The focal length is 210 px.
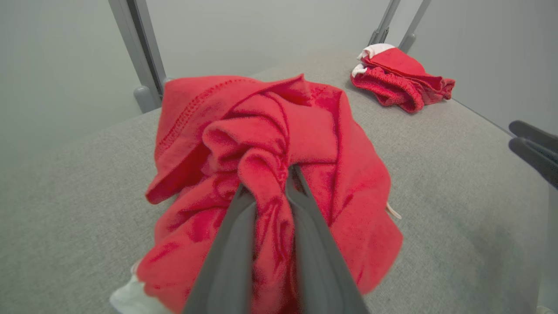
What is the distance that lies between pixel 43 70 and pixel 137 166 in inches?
14.94

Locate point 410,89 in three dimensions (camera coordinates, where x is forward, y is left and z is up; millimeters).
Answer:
(322, -202, 93)

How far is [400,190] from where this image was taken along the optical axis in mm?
239

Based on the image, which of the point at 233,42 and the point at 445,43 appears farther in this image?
the point at 445,43

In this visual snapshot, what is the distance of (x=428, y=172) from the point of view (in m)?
0.263

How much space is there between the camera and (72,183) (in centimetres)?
20.2

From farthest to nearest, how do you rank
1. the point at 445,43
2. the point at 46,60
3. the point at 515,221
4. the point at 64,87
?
the point at 445,43 > the point at 64,87 > the point at 46,60 > the point at 515,221

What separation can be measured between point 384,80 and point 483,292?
282 mm

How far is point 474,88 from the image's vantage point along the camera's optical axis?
2.851 ft

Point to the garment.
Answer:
(340,182)

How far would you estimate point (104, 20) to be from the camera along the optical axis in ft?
1.300

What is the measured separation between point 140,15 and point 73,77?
185 mm

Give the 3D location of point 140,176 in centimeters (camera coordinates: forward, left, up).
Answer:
(21.1, 13.6, -2.6)

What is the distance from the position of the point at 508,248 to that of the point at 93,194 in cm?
43.3

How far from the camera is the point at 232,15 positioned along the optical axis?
21.68 inches

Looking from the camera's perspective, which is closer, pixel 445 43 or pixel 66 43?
pixel 66 43

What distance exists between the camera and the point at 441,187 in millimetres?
252

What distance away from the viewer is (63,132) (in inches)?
18.52
